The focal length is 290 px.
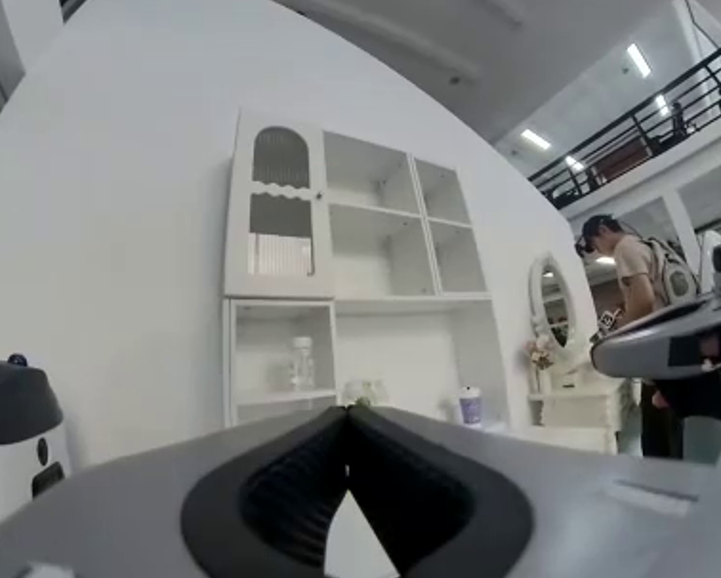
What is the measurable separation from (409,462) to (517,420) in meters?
1.697

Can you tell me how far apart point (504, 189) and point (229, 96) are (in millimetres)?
1951

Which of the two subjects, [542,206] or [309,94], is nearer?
[309,94]

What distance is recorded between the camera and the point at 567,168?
14.544 ft

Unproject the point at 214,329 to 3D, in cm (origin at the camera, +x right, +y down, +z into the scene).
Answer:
(-46.6, 13.3, 85.9)

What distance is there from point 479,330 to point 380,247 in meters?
0.562

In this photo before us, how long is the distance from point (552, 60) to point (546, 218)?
4409 mm

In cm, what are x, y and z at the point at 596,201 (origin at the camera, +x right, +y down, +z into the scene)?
(371.5, -132.2, 368.9)

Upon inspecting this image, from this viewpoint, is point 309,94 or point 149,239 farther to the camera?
point 309,94

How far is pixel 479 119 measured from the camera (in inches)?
202.42

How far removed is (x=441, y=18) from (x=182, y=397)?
5759mm

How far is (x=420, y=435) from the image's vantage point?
3.38 inches

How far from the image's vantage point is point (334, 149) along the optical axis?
1.076m

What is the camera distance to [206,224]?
3.041 ft

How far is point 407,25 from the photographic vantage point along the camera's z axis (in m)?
3.618

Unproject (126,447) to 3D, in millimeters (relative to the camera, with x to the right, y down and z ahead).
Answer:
(-676, 477, 647)

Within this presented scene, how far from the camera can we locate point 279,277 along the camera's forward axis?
73.7cm

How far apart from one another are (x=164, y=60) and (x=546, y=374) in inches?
102.39

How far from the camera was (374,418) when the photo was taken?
0.099 metres

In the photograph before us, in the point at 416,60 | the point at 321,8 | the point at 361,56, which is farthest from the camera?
the point at 416,60

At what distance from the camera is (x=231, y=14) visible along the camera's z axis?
4.110 ft

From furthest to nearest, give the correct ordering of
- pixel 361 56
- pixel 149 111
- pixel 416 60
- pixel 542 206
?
pixel 416 60, pixel 542 206, pixel 361 56, pixel 149 111

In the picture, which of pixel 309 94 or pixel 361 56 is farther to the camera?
pixel 361 56
